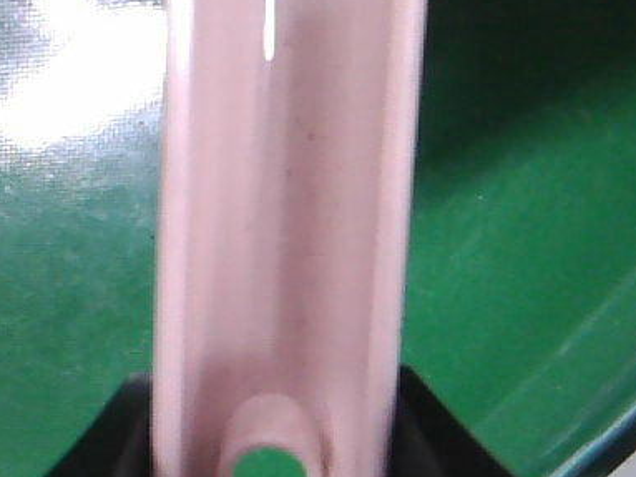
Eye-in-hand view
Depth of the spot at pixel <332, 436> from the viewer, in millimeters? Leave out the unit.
95
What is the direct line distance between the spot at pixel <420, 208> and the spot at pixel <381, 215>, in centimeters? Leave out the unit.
10.0
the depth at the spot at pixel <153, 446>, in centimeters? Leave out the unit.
10.0
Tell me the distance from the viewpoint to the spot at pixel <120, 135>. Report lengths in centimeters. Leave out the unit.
19.3
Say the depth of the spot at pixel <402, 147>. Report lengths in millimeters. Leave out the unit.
101
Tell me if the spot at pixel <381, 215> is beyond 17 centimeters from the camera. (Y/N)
N.
